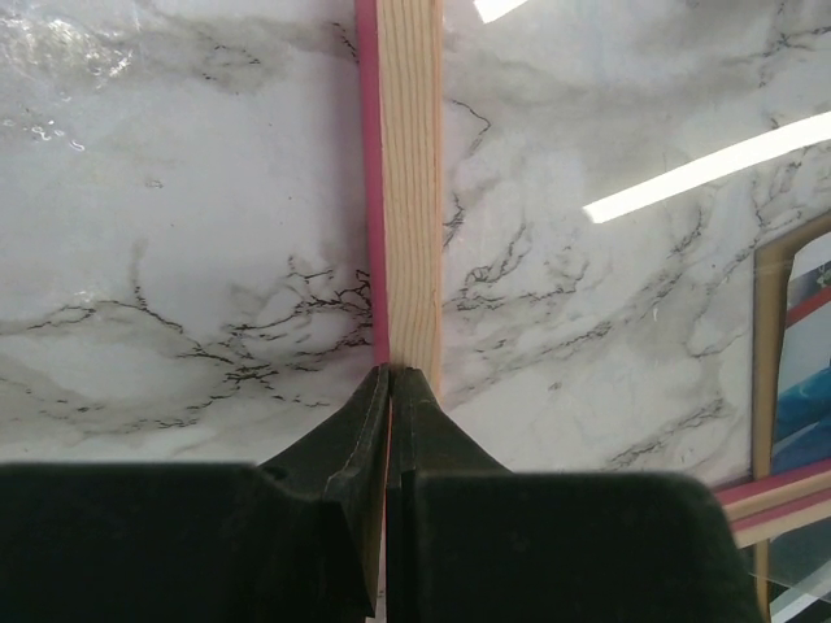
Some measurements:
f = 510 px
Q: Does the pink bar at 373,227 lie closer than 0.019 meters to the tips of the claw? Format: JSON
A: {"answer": false}
